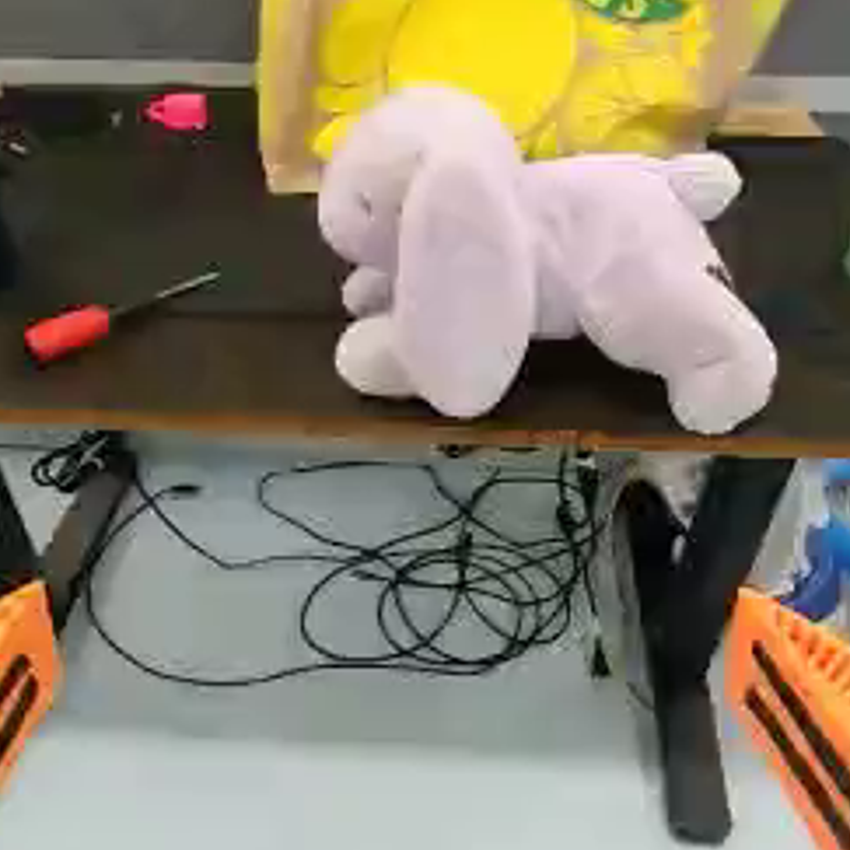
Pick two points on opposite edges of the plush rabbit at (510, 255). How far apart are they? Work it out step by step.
True size: about 24.7 cm
Endpoints: (330, 243), (721, 270)
Size in the image = sqrt((721 - 330)^2 + (270 - 243)^2) = 392 px
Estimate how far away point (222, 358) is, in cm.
60.0
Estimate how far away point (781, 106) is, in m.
1.04
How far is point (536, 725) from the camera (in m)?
1.06
